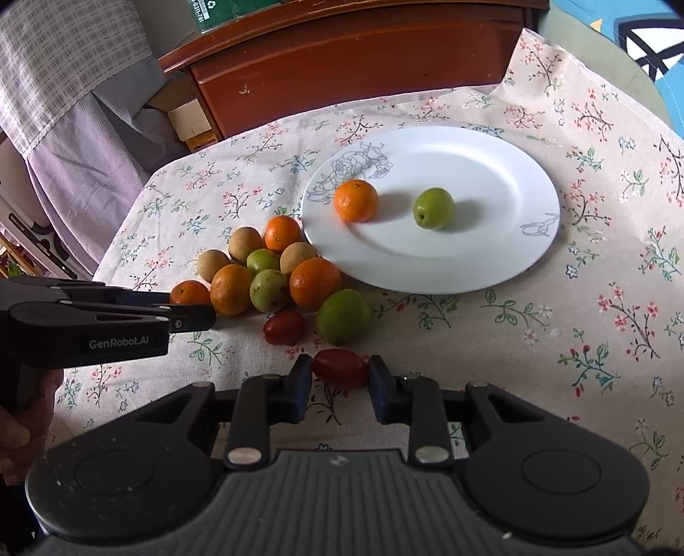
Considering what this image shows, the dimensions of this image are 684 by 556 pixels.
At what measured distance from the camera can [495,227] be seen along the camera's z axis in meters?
0.205

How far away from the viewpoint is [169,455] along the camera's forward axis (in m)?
0.051

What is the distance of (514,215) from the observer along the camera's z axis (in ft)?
0.675

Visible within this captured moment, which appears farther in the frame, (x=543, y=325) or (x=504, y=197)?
(x=504, y=197)

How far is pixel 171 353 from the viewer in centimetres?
21.5

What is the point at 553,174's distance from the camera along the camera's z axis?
0.229 metres

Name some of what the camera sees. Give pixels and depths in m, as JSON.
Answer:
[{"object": "small red tomato", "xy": [340, 373], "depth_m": 0.145}, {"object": "white plate", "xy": [428, 265], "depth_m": 0.195}]

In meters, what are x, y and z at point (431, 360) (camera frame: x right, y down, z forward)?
(0.052, 0.040, 0.167)

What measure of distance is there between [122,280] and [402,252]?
11.38 inches

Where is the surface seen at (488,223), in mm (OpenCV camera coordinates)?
(109, -46, 209)

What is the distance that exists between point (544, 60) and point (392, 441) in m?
0.394

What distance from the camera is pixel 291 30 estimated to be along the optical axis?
0.281 m

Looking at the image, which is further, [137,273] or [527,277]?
[137,273]

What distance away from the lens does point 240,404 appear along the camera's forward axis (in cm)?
7.8

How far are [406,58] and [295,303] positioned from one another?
32.7 centimetres

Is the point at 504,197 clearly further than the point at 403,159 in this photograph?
No

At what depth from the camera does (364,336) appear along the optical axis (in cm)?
18.6

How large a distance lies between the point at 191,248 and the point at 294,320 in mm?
162
